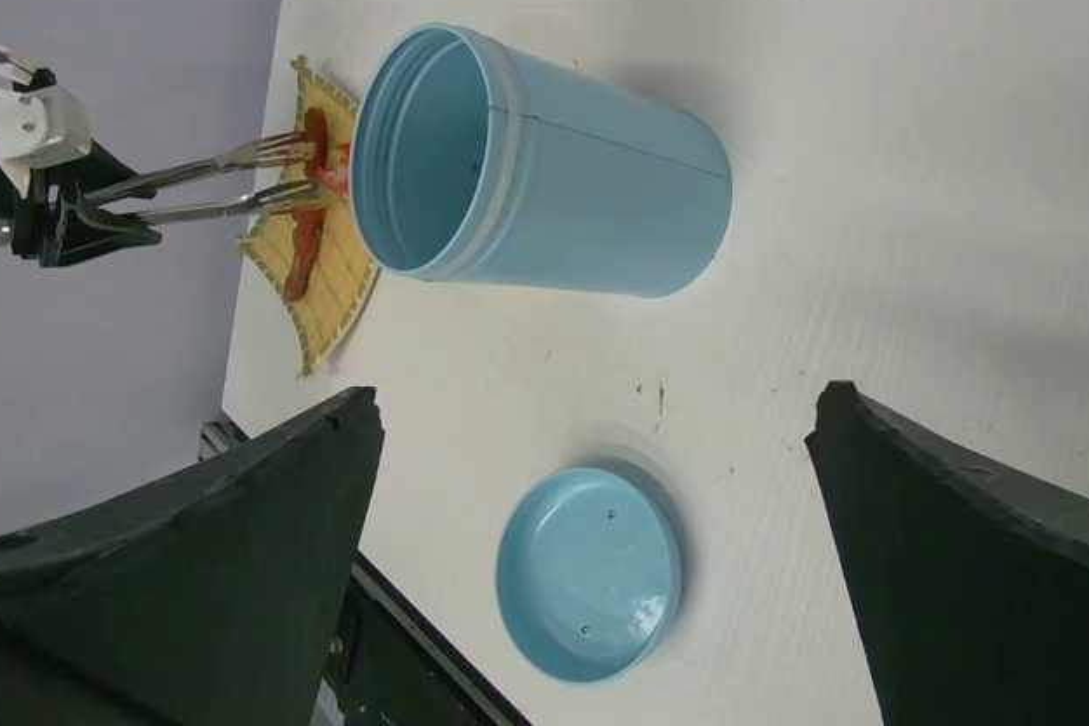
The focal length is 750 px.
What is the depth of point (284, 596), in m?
0.104
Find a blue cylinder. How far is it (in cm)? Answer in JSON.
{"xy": [536, 178], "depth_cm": 28.8}
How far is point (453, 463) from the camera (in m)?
0.540
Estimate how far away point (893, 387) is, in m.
0.319
